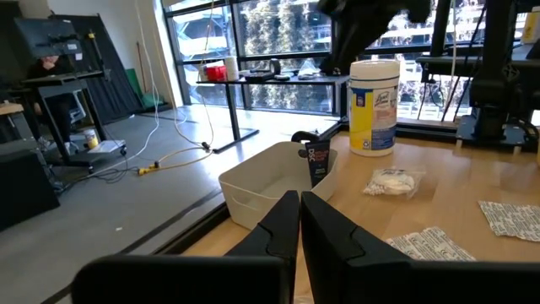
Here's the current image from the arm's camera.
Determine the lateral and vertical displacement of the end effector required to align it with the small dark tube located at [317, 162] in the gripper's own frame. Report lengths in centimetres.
7.0 centimetres right / 12.7 centimetres down
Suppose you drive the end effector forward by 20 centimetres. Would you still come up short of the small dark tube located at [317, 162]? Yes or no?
Yes
